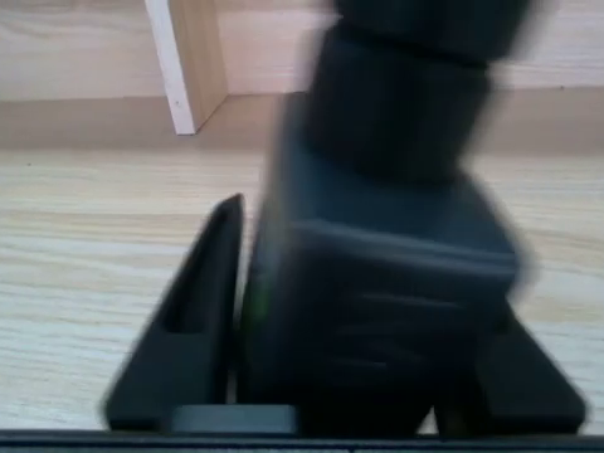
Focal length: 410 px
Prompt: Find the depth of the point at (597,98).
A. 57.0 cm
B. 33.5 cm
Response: B

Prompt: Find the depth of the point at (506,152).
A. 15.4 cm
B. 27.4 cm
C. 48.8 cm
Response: B

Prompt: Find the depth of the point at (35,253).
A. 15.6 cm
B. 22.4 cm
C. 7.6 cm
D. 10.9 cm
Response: B

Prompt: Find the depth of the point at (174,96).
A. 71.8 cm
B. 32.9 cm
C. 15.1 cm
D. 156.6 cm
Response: B

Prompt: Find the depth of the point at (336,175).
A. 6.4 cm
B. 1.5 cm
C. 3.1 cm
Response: A

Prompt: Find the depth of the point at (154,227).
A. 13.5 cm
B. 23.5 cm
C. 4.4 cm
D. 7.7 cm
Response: B

